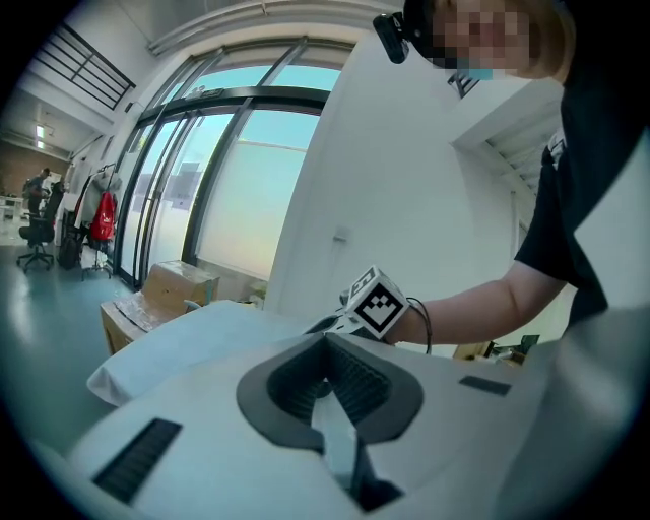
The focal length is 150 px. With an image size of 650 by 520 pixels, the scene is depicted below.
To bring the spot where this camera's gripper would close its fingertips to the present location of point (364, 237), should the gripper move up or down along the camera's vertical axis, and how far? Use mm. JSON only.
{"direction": "up", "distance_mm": 205}

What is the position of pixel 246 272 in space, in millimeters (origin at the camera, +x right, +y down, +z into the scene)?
(-725, 120, 1338)

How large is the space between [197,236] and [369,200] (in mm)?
1630

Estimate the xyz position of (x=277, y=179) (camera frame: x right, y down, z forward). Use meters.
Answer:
(-0.427, -0.745, 1.288)

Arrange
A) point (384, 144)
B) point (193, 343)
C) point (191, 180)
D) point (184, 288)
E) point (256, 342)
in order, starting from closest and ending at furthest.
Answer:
1. point (193, 343)
2. point (256, 342)
3. point (184, 288)
4. point (384, 144)
5. point (191, 180)

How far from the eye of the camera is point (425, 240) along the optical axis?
3.290 ft

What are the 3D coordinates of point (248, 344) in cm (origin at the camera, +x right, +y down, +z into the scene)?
(-24.6, 27.7, 43.2)

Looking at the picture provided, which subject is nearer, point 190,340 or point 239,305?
point 190,340

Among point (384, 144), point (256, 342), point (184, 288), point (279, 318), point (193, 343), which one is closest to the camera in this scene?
point (193, 343)

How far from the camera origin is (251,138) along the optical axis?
128.4cm

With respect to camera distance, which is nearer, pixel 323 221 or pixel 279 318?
pixel 279 318

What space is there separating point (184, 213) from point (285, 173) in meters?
1.184

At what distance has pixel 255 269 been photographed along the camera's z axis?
4.377 ft

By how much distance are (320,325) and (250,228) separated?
1.305 meters

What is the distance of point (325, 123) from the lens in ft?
3.079

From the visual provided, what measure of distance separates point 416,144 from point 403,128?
0.599ft

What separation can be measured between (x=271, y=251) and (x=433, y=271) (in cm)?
133.2

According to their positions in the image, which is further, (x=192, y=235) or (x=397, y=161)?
(x=192, y=235)

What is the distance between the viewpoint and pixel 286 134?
128.1 cm

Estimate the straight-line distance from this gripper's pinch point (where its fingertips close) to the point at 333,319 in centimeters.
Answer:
16.9

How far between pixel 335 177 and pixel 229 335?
1.060 metres

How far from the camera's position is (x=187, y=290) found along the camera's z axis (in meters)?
0.815

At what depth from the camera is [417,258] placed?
1006 millimetres

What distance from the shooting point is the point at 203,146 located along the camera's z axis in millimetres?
1250

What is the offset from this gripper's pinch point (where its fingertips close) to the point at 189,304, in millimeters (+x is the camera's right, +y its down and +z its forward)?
(-665, 164, 482)

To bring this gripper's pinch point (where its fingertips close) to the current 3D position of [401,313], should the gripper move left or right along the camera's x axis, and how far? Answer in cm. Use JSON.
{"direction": "right", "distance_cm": 10.1}

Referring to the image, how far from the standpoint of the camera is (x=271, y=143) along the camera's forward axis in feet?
4.210
